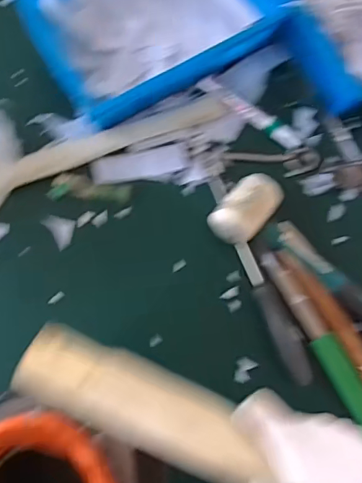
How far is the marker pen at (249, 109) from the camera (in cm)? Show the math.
Opposite edges: (202, 79), (300, 146)
Actual span across the line of sight: about 14.8 cm
Span in pixels = sqrt((300 - 202)^2 + (146 - 79)^2) = 119 px
Focal length: about 470 px
Distance = focal length * actual span / span in pixels = 470 * 14.8 / 119 = 58.5 cm
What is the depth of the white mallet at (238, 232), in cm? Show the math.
Opposite edges: (262, 173), (297, 383)
Actual span across the line of sight: about 23.2 cm
Span in pixels = sqrt((297 - 262)^2 + (383 - 173)^2) = 213 px
Distance = focal length * actual span / span in pixels = 470 * 23.2 / 213 = 51.2 cm
